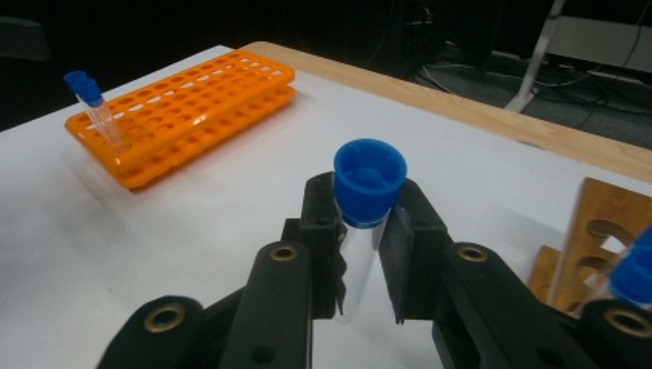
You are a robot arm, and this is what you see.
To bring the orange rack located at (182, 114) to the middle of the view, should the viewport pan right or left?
left
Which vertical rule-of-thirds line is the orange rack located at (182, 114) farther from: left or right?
right
